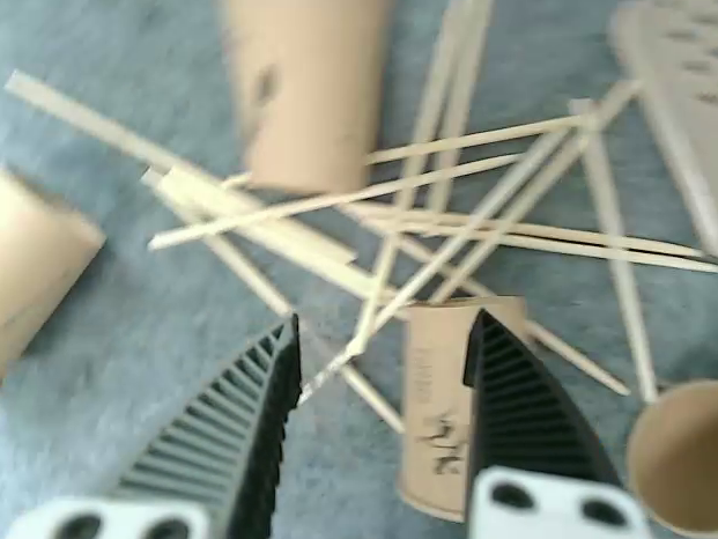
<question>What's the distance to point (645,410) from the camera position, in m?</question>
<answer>0.278</answer>
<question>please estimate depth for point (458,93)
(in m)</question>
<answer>0.247</answer>
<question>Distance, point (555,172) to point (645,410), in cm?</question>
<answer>13.3</answer>
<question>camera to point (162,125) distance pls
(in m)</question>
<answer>0.245</answer>
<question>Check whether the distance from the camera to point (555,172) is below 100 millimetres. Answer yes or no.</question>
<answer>no</answer>
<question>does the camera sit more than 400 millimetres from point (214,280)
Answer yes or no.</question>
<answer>no</answer>
